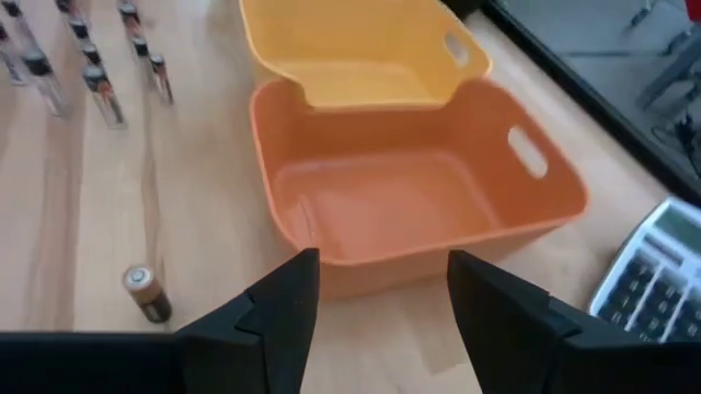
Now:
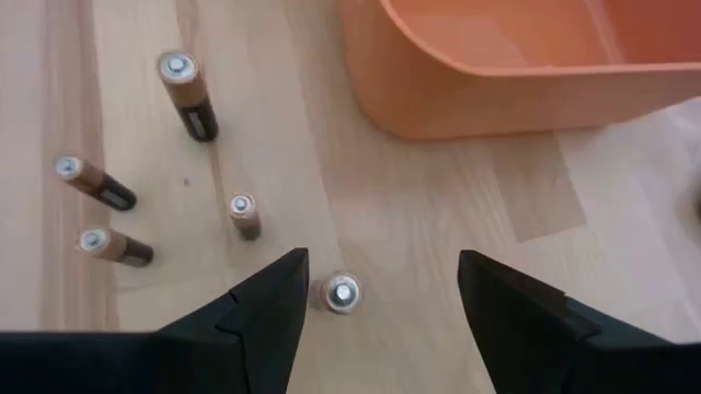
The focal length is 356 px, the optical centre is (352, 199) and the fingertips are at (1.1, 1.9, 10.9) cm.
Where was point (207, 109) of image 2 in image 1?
[161, 300]
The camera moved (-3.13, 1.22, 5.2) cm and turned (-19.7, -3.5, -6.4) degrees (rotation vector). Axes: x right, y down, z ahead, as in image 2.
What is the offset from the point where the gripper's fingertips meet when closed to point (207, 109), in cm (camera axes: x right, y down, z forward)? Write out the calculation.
Match in image 1: (161, 300)
Lens distortion: small
With the camera's turn undone = (161, 300) rotated by (19.7, 3.5, 6.4) degrees = (190, 155)
Shift in y = 155 - 109 = 46 px
Pixels from centre = 155 - 199 = -44 px
Depth = (focal length * move down - pixels from centre * move ahead) / shift = (356 * 1.22 - (-44) * 5.2) / 46 = (434.32 - (-228.8)) / 46 = 663.12 / 46 = 14.4 cm
Right of the camera = (x - centre x) * depth / focal length = (207 - 352) * 14.4 / 356 = -5.9 cm
Down from the camera = (y - centre y) * depth / focal length = (109 - 199) * 14.4 / 356 = -3.6 cm
Offset = (right, down, depth) - fingertips = (-5.9, -3.6, 14.4) - (1.1, 1.9, 10.9) = (-7.0, -5.5, 3.5) cm
Would closing now pinch that exact spot? no
